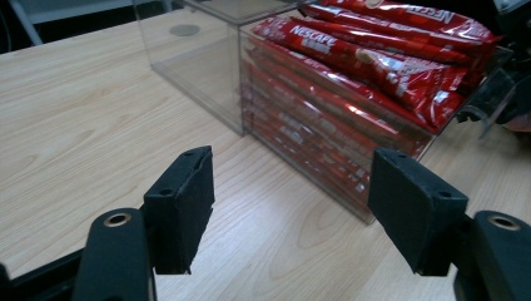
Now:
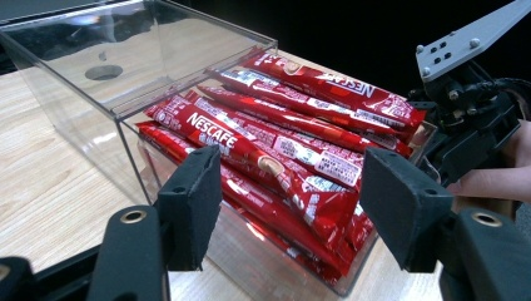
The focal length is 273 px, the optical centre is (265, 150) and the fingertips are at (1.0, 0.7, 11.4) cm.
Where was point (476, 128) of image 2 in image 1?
out of view
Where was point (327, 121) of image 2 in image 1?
[408, 39]
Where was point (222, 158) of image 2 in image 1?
[320, 59]
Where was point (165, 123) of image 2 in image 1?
[270, 36]
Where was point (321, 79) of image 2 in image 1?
[401, 9]
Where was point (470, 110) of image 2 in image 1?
out of view
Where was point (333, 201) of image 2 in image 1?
[422, 78]
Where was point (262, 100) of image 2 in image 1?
[348, 25]
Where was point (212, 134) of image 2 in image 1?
[314, 38]
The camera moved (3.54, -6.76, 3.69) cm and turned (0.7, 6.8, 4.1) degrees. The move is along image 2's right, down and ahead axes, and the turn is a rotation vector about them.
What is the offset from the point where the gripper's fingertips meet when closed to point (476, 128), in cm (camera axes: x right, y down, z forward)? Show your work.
Match in image 1: out of view, so can't triangulate
Depth by eye ≈ 20.6 cm
Right of the camera ≈ 16.1 cm
Down from the camera ≈ -1.7 cm
Offset = (right, down, depth) − fingertips = (16.1, -1.7, 20.6) − (1.0, 0.7, 11.4) = (15.1, -2.4, 9.2) cm
Would closing now pinch that exact spot? no
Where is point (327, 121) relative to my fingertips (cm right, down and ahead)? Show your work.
Match in image 1: (408, 39)
Lens distortion: small
Without the rotation = (408, 39) rotated by (-0.7, -6.8, -4.1) degrees = (361, 40)
Disparity in y = 40 − 121 = -81 px
Pixels from centre = 40 − 150 = -110 px
Depth = (focal length × move down − pixels from centre × move ahead) ÷ disparity = (273 × (-6.76) − (-110) × 3.69) ÷ (-81) = (-1845.48 − (-405.9)) ÷ (-81) = -1439.58 ÷ (-81) = 17.8 cm
Right of the camera = (x − centre x) × depth ÷ focal length = (327 − 265) × 17.8 ÷ 273 = 4.0 cm
Down from the camera = (y − centre y) × depth ÷ focal length = (121 − 150) × 17.8 ÷ 273 = -1.9 cm
Offset = (right, down, depth) − fingertips = (4.0, -1.9, 17.8) − (1.0, 0.7, 11.4) = (3.0, -2.6, 6.4) cm
Would closing now pinch that exact spot? no
